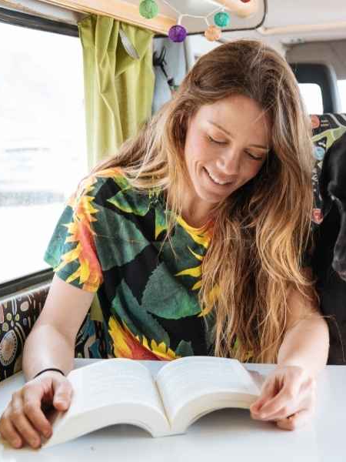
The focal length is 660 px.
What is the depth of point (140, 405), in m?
1.100
